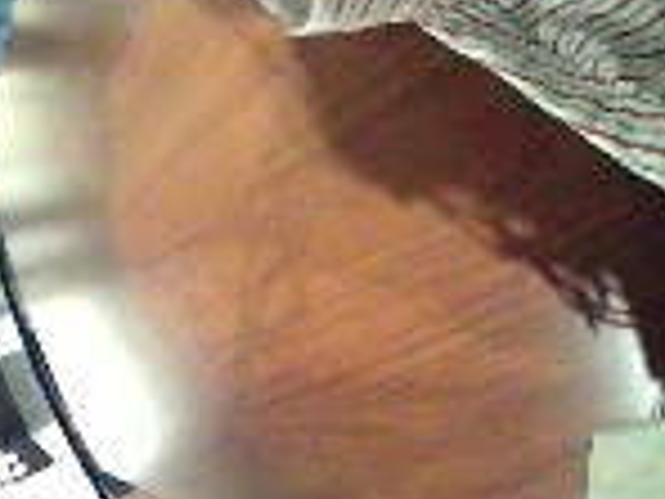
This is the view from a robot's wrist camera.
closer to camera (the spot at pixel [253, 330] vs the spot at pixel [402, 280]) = The spot at pixel [402, 280].
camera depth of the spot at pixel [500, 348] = 11 centimetres.
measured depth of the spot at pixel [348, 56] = 10 centimetres.
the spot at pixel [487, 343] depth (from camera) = 11 centimetres.
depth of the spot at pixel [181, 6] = 12 centimetres.
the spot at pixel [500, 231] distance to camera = 10 centimetres.
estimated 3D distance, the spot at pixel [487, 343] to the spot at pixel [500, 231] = 4 centimetres.
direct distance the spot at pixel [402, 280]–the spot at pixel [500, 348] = 4 centimetres.
